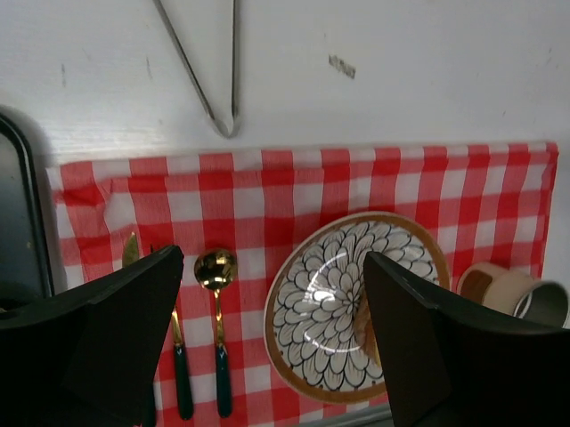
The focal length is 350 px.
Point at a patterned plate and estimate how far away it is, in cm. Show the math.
Location: (315, 293)
Endpoints: (296, 389), (402, 217)
Apparent span = √((402 − 296)² + (389 − 217)²) = 202 px
Physical span ≈ 19.8 cm
Distance = focal length × physical span / apparent span = 350 × 19.8 / 202 = 34.3 cm
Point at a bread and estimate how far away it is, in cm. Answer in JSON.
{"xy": [365, 335], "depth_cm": 37.0}
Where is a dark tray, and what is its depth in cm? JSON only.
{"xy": [24, 261], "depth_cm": 29.0}
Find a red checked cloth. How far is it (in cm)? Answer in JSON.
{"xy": [252, 204], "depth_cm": 31.5}
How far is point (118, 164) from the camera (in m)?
0.283
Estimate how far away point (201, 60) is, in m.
0.298
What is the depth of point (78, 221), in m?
0.267
